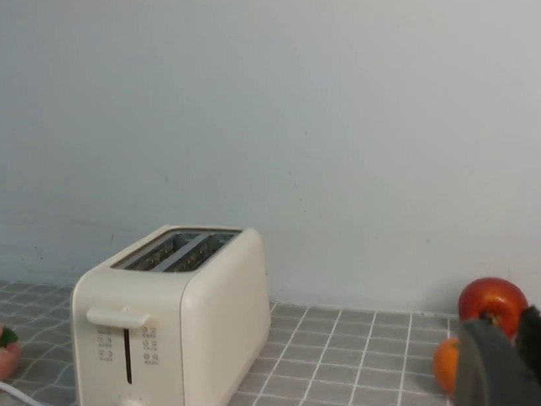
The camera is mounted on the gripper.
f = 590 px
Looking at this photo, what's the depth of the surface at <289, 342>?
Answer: I'd estimate 0.751 m.
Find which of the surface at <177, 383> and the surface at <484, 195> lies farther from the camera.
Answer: the surface at <484, 195>
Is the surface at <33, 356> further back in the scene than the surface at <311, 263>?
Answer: no
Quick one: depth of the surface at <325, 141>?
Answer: 0.812 m or so.
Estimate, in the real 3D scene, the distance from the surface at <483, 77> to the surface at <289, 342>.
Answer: It's about 0.406 m.
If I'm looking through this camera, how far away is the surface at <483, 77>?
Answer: Looks like 0.734 m.
